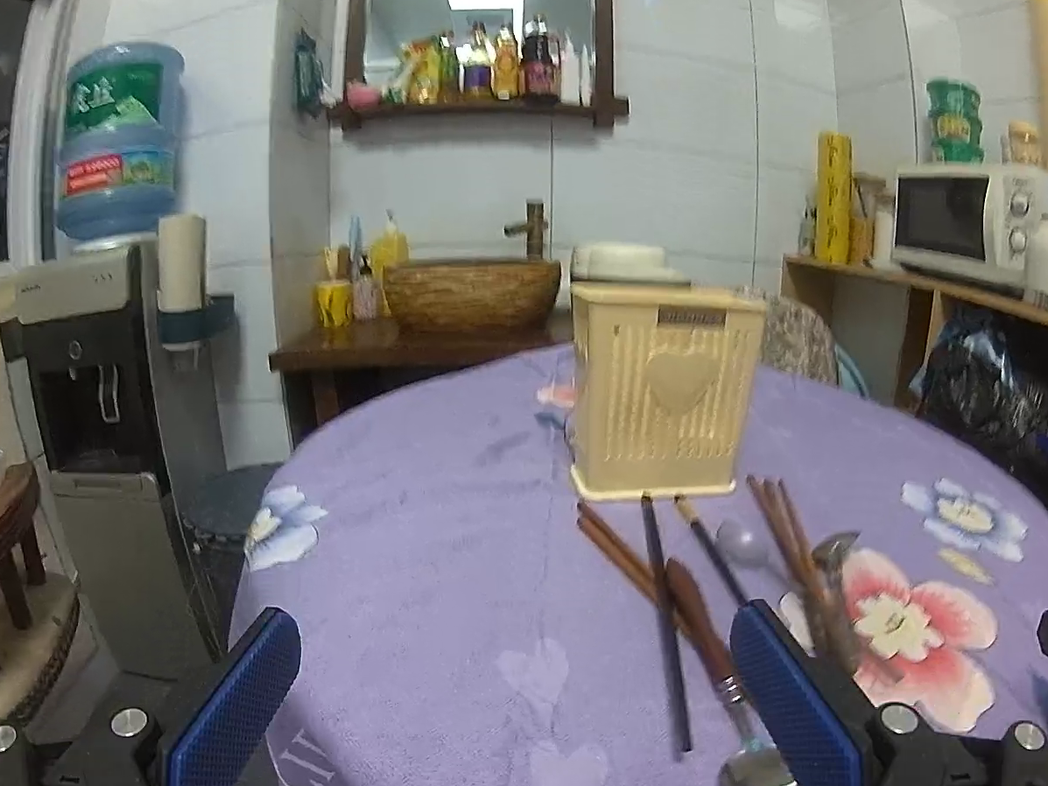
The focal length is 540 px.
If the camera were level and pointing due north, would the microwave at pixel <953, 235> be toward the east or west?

East

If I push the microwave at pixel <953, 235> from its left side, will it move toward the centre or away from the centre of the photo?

Away from the centre

